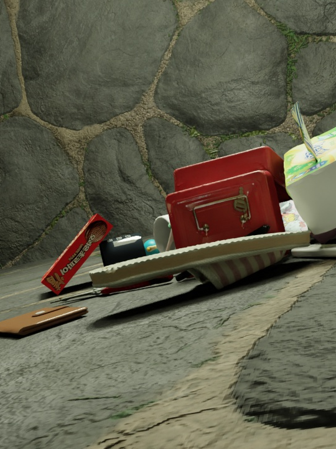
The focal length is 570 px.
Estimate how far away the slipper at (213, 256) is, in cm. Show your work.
Opposite edges: (91, 283), (309, 244)
True span across the line of sight ≈ 25.5 cm
Span in the image = √((309 − 91)² + (283 − 244)²) = 221 px
Distance = focal length × true span ÷ span in the image = 570 × 25.5 ÷ 221 = 65.8 cm
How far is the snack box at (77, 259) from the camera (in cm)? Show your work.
Opposite edges: (104, 219), (48, 288)
True span across the line of sight ≈ 16.5 cm
Span in the image = √((104 − 48)² + (288 − 219)²) = 89 px
Distance = focal length × true span ÷ span in the image = 570 × 16.5 ÷ 89 = 105.7 cm
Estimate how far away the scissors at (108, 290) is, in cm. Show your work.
Opposite edges: (58, 300), (171, 279)
True span across the line of sight ≈ 16.8 cm
Span in the image = √((171 − 58)² + (300 − 279)²) = 115 px
Distance = focal length × true span ÷ span in the image = 570 × 16.8 ÷ 115 = 83.3 cm
